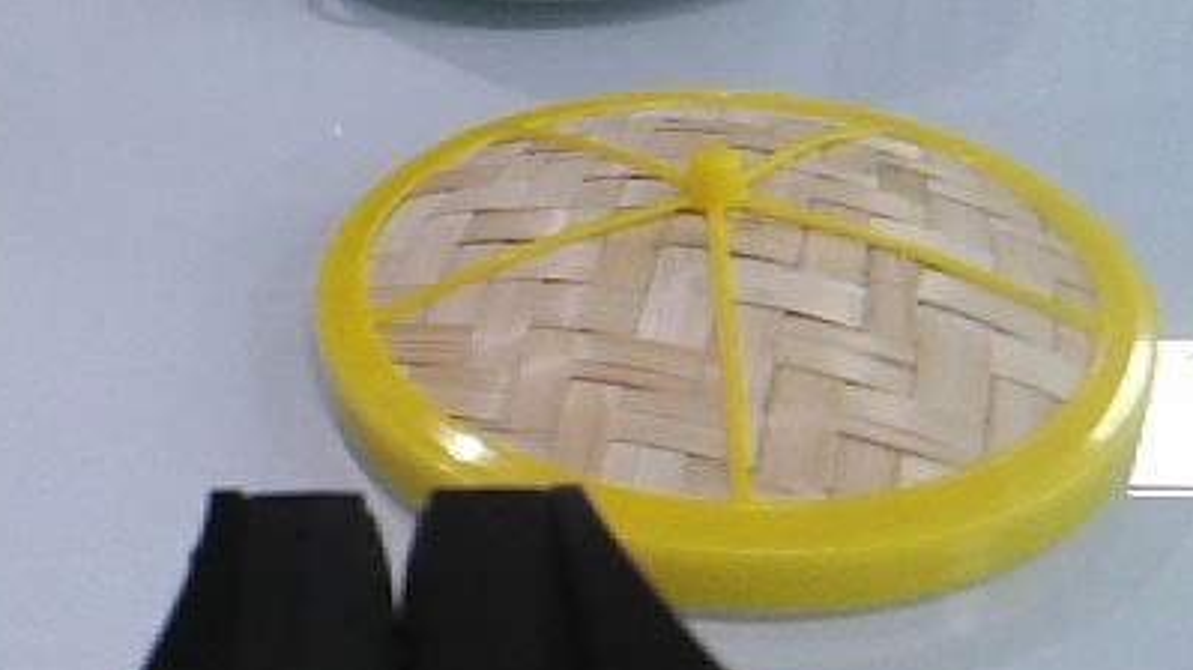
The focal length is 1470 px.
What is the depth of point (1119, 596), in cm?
32.0
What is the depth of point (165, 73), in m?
0.580
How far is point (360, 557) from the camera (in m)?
0.102
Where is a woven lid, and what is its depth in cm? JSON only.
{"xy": [832, 354], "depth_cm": 34.8}
